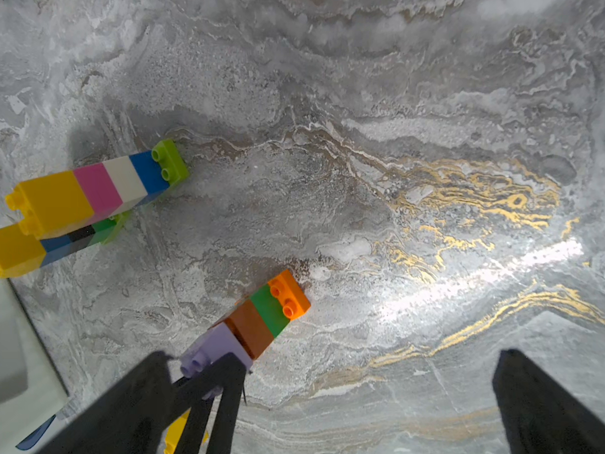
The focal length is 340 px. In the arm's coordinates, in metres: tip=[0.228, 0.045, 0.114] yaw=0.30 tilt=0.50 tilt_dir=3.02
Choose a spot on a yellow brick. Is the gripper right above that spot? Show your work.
Yellow brick: pixel (52, 202)
Where the gripper would land: (427, 228)
Error right in the picture ≈ -0.213 m
Error up in the picture ≈ 0.006 m
Picture right, in the arm's axes = (cos(yaw), sin(yaw)) = (cos(0.30), sin(0.30)) = (0.955, 0.296)
Picture up, in the arm's axes = (-sin(yaw), cos(yaw)) = (-0.296, 0.955)
Move = error right × picture right + error up × picture up = -0.213 × (0.955, 0.296) + 0.006 × (-0.296, 0.955) = (-0.205, -0.057) m
New position = tip + move = (0.228, 0.045) + (-0.205, -0.057) = (0.023, -0.012) m
Length of the move = √((-0.205)² + (-0.057)²) = 0.213 m
Lined up (within 0.02 m)? 0.213 ≥ 0.02, so no
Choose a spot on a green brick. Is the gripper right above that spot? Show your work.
Green brick: pixel (265, 302)
Where the gripper would land: (427, 228)
Error right in the picture ≈ -0.104 m
Error up in the picture ≈ -0.066 m
Picture right, in the arm's axes = (cos(yaw), sin(yaw)) = (cos(0.30), sin(0.30)) = (0.955, 0.296)
Picture up, in the arm's axes = (-sin(yaw), cos(yaw)) = (-0.296, 0.955)
Move = error right × picture right + error up × picture up = -0.104 × (0.955, 0.296) + (-0.066) × (-0.296, 0.955) = (-0.080, -0.094) m
New position = tip + move = (0.228, 0.045) + (-0.080, -0.094) = (0.148, -0.049) m
Length of the move = √((-0.080)² + (-0.094)²) = 0.123 m
Lined up (within 0.02 m)? 0.123 ≥ 0.02, so no
